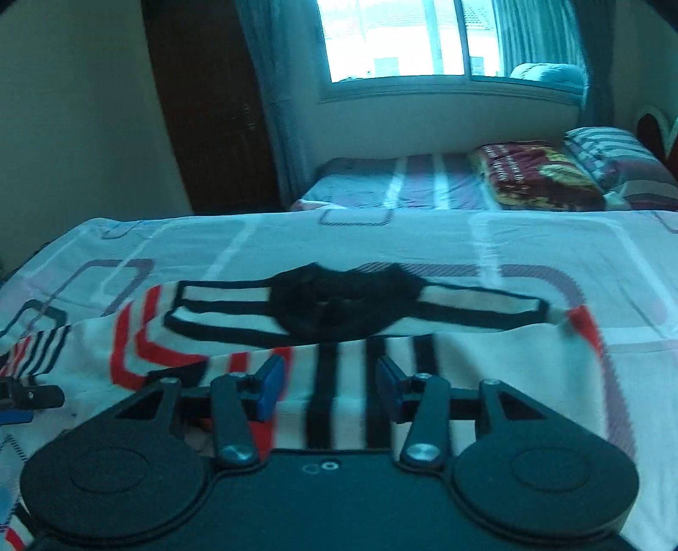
[request] For point <180, 55> and the bed at <530, 242>, how much farther from the camera is the first? [cm]
[reply] 120.5 centimeters
[request] the red pillow at <534, 174> further than 63 centimeters from cam
Reply YES or NO.
[reply] YES
[request] I'm wondering how far the bed at <530, 242> is from the striped sweater at <382, 335>. [cm]
[reply] 24.0 centimeters
[request] Work out how far point <425, 90> is from the camera's viewpoint. [cm]
[reply] 143.4 centimeters
[request] i need the depth for the striped sweater at <382, 335>
[cm]
[reply] 25.6 centimeters
[request] What's the distance to point <345, 276> from the camera position? [cm]
[reply] 32.8 centimeters
[request] Point <402, 202> closer than 200 centimeters to the lens? Reply YES or NO.
[reply] YES
[request] Find the depth of point <337, 326>. [cm]
[reply] 27.3 centimeters
